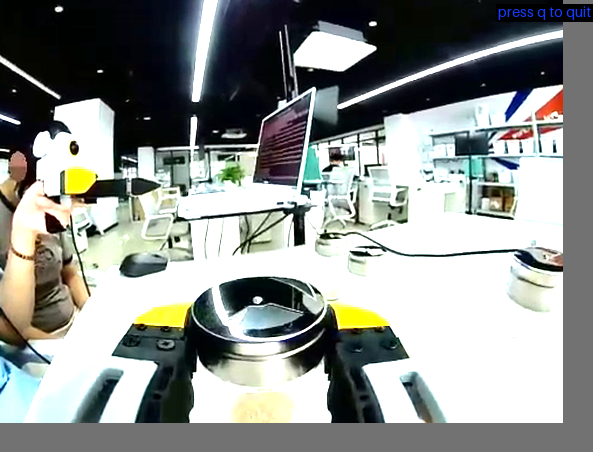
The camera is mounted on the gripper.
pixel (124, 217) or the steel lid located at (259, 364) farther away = pixel (124, 217)
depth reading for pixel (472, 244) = 0.5 metres
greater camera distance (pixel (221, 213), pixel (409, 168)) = pixel (409, 168)
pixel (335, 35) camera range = 2.3 metres
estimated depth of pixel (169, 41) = 2.4 metres
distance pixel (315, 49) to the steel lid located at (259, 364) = 3.3 metres
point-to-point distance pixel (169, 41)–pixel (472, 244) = 3.5 metres
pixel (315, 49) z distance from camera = 2.6 metres
